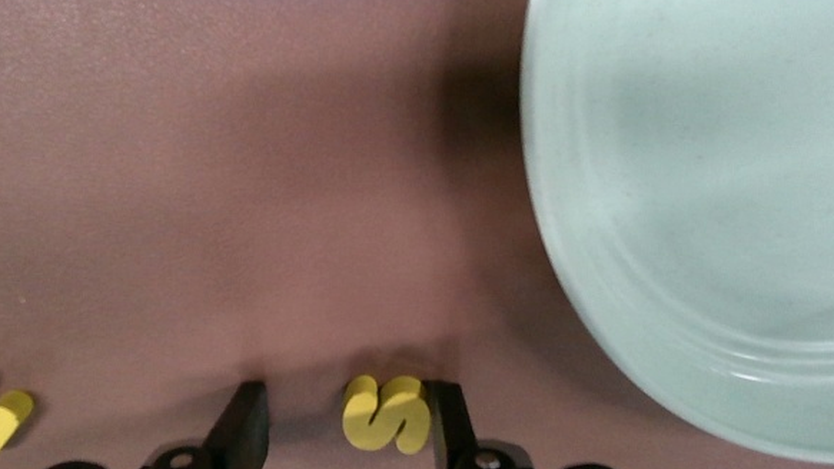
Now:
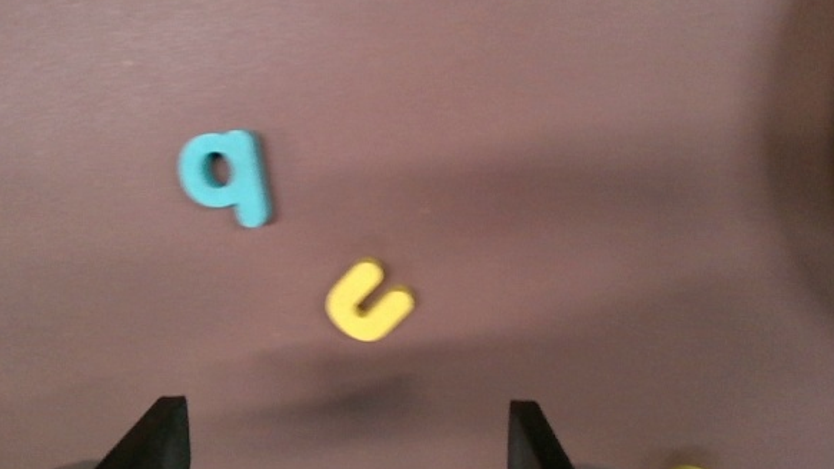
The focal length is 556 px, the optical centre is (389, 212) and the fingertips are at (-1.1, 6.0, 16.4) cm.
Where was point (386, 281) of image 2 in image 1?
out of view
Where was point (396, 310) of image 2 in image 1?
[1, 430]
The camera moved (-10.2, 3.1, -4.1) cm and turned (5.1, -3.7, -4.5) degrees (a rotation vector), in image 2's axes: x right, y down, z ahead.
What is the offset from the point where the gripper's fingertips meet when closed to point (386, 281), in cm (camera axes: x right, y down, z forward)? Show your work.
Same point in image 1: out of view, so can't triangulate
Estimated depth ~ 19.2 cm
Right of the camera = (x - centre x) * depth / focal length = (386 - 389) * 19.2 / 556 = -0.1 cm
Down from the camera = (y - centre y) * depth / focal length = (281 - 212) * 19.2 / 556 = 2.4 cm
From the fingertips = (right, down, depth) - fingertips = (-0.1, 2.4, 19.2) - (-1.1, 6.0, 16.4) = (1.0, -3.6, 2.8) cm
If I closed now, would that point be between the fingertips? no
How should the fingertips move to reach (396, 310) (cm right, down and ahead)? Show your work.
Same point in image 1: (1, 430)
Lens distortion: small
Corrected for the turn = (1, 430) rotated by (-5.1, 3.7, 4.5) degrees = (22, 448)
Shift in x = 22 - 396 = -374 px
Pixels from centre = 22 - 389 = -367 px
Depth = (focal length * move right - pixels from centre * move ahead) / shift = (556 * (-10.2) - (-367) * (-4.1)) / (-374) = (-5671.2 - 1504.7) / (-374) = -7175.9 / (-374) = 19.2 cm
Right of the camera = (x - centre x) * depth / focal length = (396 - 389) * 19.2 / 556 = 0.2 cm
Down from the camera = (y - centre y) * depth / focal length = (310 - 212) * 19.2 / 556 = 3.4 cm
From the fingertips = (right, down, depth) - fingertips = (0.2, 3.4, 19.2) - (-1.1, 6.0, 16.4) = (1.3, -2.6, 2.8) cm
If I closed now, would that point be between the fingertips? no
